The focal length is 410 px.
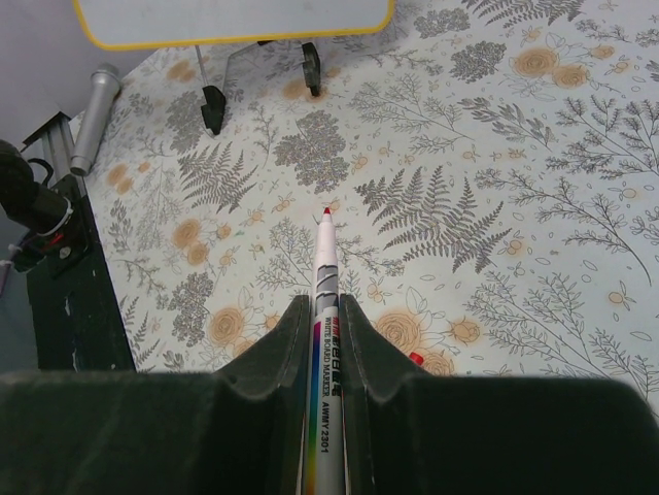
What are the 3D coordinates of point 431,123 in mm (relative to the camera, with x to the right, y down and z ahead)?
(107, -135, 423)

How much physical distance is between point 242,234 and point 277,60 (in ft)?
0.96

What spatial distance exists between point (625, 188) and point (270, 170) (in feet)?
1.15

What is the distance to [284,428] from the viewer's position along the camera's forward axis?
65 mm

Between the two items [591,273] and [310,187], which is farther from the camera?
[310,187]

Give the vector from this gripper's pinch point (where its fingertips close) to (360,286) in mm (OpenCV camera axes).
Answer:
(29, 12, 217)

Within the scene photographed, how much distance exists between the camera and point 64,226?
0.58 m

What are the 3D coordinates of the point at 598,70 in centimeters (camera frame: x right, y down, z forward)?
(25.2, -17.0, 37.5)

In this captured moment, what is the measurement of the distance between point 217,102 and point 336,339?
20.41 inches

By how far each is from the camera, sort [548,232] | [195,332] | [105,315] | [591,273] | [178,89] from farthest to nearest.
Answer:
1. [178,89]
2. [105,315]
3. [195,332]
4. [548,232]
5. [591,273]

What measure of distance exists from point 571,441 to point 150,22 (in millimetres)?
536

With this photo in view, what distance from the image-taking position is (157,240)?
1.648 ft

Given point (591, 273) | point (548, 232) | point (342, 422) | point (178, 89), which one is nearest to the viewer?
point (342, 422)

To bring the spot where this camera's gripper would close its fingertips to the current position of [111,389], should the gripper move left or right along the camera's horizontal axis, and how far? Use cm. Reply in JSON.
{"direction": "left", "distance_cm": 1.7}

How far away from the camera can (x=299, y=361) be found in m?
0.09

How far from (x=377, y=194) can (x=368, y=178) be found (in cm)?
2.4

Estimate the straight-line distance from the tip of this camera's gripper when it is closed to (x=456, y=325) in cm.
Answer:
20.1

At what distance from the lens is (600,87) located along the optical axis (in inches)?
14.42

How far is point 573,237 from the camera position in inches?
12.42

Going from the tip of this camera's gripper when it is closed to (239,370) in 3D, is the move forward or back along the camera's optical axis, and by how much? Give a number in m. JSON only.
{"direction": "back", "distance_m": 0.068}

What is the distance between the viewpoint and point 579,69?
0.38 metres

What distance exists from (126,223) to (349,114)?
13.00 inches

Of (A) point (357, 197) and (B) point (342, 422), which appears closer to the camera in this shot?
(B) point (342, 422)

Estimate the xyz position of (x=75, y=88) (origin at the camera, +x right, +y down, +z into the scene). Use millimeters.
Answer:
(-484, -312, 762)

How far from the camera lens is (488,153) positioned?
0.38m

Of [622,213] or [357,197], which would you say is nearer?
[622,213]

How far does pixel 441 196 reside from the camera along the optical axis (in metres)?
0.38
